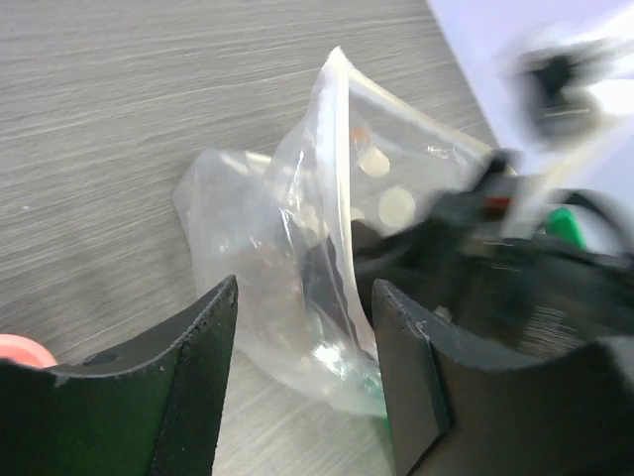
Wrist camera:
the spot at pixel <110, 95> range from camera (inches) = 12.8
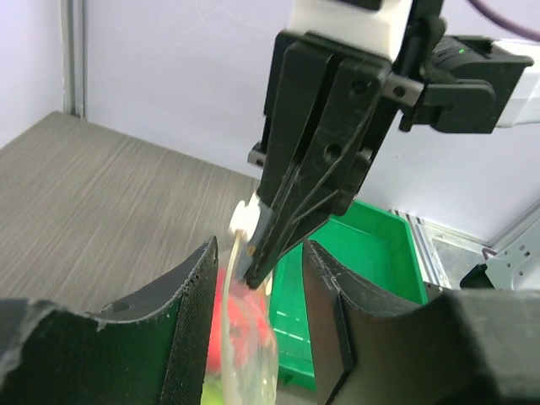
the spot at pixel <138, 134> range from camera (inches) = 27.5
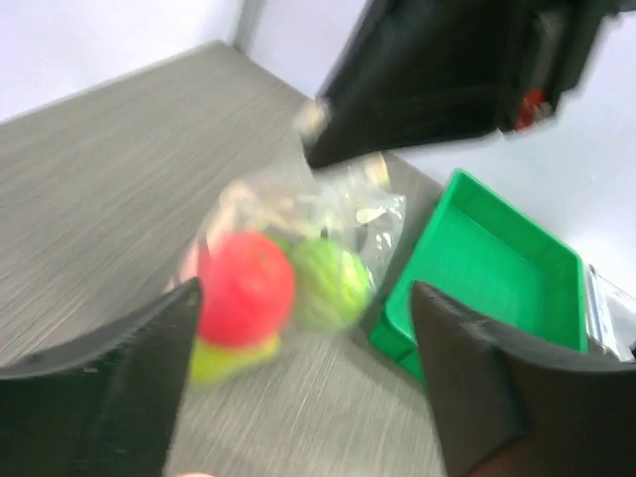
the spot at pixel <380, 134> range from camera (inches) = 6.4
